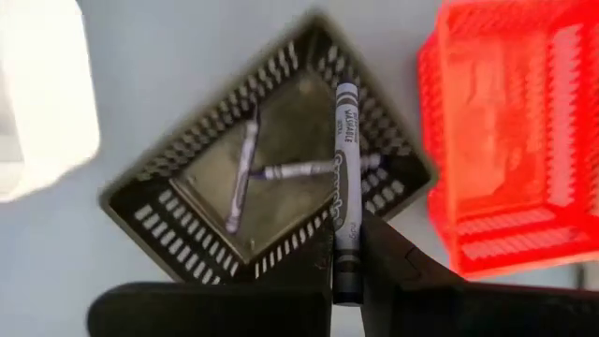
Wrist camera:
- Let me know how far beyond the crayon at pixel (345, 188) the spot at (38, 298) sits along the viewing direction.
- 0.137 m.
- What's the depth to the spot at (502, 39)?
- 0.203 m.
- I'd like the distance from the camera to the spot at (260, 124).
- 0.205 m.
